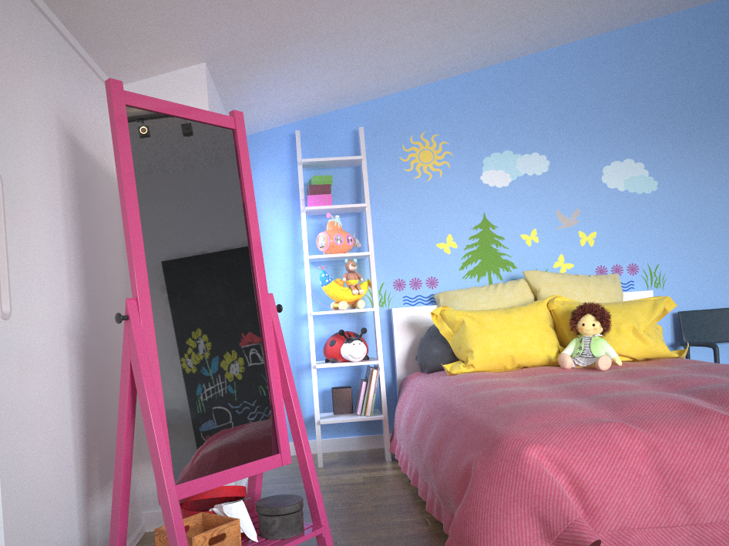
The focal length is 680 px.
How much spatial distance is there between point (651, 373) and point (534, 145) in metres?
1.74

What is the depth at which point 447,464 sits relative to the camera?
2.25 metres

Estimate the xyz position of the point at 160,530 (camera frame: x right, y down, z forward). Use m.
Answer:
(-0.54, 0.68, 1.77)

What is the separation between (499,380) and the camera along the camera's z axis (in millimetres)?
2936

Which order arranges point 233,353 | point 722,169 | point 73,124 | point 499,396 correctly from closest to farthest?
1. point 233,353
2. point 73,124
3. point 499,396
4. point 722,169

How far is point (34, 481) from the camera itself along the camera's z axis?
1650 millimetres

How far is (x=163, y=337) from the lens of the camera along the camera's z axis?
1.83m

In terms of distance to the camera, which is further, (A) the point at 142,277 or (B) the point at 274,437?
(B) the point at 274,437

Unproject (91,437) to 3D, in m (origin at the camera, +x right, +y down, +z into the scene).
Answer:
(-0.86, 0.51, 2.10)

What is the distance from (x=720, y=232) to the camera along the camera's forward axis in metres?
4.18

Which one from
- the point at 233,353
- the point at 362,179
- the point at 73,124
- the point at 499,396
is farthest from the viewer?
the point at 362,179

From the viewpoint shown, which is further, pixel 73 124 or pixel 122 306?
pixel 122 306

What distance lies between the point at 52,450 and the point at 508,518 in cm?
122

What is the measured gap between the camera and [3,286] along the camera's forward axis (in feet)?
5.22

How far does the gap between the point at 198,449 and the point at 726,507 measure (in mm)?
1440

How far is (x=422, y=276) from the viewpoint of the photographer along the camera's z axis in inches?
158

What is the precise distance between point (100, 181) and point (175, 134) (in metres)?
0.59

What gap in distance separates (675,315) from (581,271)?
2.08 feet

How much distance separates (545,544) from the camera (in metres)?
1.72

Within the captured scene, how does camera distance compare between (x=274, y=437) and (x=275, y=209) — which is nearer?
(x=274, y=437)

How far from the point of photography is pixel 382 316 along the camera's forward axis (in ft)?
13.0

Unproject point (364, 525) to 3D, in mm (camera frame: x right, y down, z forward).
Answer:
(2, 956, 2535)

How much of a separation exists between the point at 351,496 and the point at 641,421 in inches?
54.9
